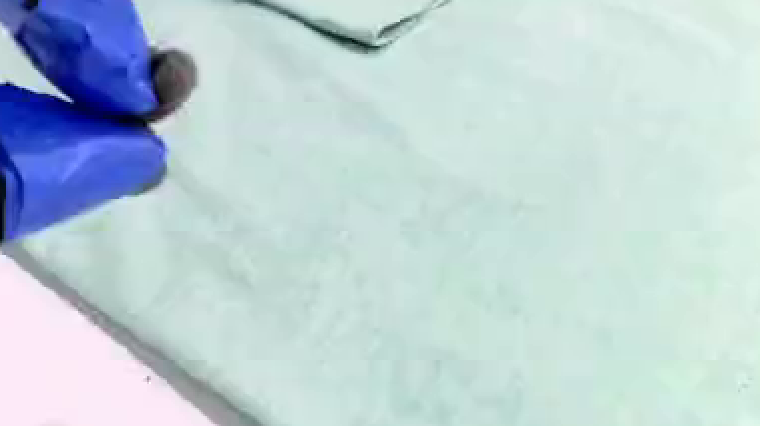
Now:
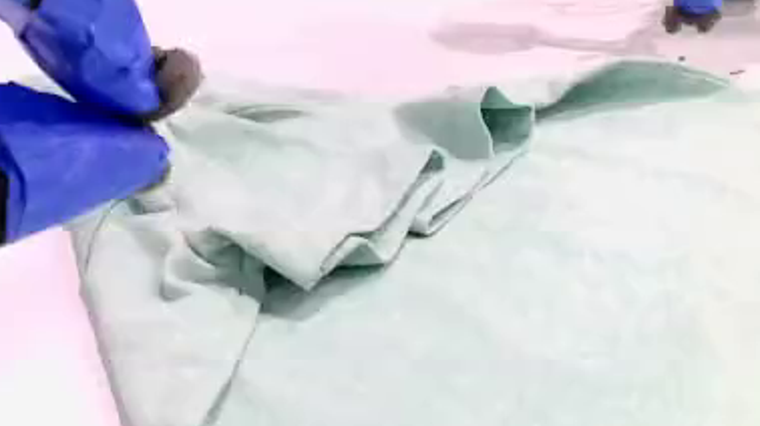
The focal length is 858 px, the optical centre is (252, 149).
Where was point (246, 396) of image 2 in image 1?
[180, 183]
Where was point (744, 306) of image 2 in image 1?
[646, 141]
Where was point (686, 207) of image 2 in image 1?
[621, 44]
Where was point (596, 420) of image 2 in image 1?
[488, 229]
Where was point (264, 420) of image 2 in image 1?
[193, 205]
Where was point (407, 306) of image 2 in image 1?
[340, 115]
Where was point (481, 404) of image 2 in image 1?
[391, 208]
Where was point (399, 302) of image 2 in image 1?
[334, 111]
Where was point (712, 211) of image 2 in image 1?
[644, 50]
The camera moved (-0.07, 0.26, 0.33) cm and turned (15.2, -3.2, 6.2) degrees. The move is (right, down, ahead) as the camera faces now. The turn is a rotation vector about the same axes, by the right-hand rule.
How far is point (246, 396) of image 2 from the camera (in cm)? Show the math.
Match in image 1: (180, 183)
Lens distortion: too large to triangulate
Depth by eye ≈ 16.3 cm
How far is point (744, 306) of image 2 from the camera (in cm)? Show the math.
Match in image 1: (646, 141)
Lens distortion: too large to triangulate
Depth by eye ≈ 17.8 cm
